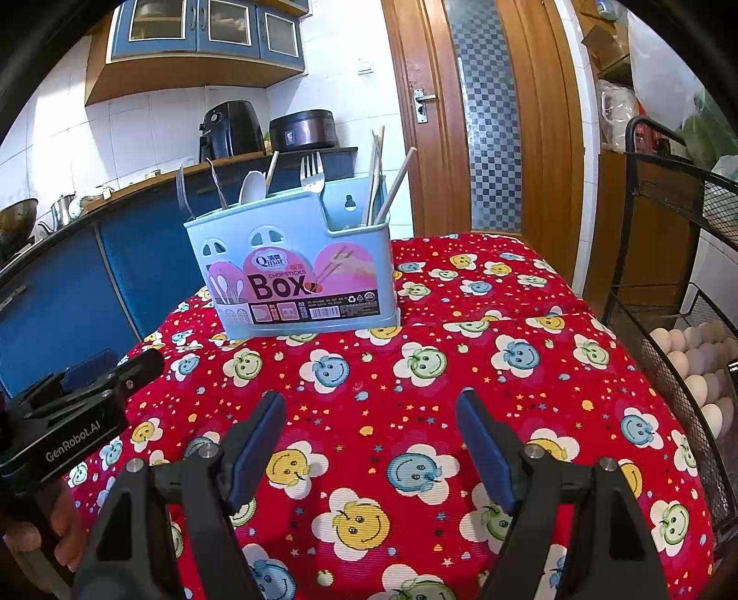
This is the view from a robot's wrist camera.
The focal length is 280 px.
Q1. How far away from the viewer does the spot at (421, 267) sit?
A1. roughly 0.382 m

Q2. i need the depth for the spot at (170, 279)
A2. roughly 0.565 m

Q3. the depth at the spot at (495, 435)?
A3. roughly 0.079 m

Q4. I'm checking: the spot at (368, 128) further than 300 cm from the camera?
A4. no

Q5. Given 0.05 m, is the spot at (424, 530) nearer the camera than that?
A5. no

